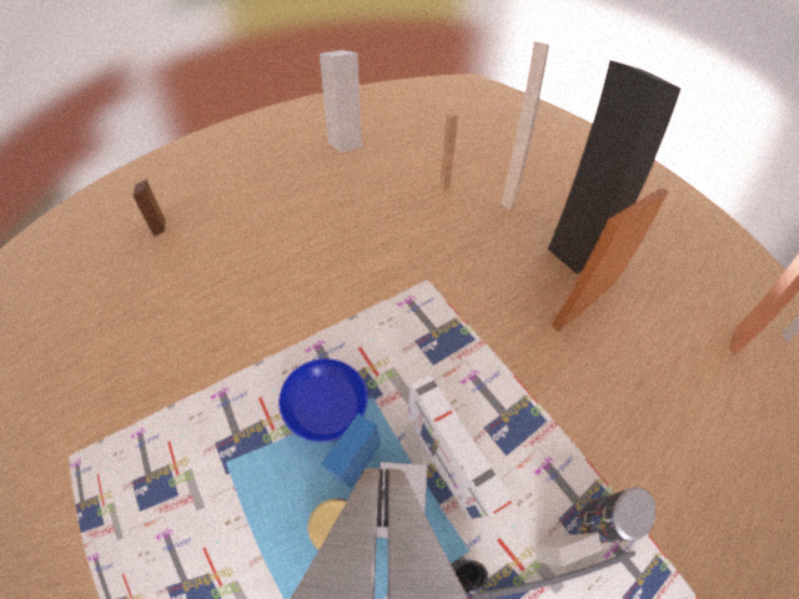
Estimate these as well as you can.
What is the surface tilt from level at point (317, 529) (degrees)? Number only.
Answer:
1
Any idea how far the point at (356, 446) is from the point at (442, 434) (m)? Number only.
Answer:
0.102
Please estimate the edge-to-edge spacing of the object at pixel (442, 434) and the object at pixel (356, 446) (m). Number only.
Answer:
0.056
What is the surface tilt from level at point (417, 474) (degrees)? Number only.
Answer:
0
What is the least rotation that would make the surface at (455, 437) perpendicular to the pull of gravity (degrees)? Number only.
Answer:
1
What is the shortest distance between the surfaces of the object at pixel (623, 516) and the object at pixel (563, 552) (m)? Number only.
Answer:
0.013
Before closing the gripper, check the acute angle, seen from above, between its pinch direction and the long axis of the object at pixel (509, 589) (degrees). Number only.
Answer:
2
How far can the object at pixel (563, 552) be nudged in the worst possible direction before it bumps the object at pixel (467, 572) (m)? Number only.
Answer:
0.086
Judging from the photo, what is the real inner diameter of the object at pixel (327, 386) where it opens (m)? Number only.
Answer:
0.134
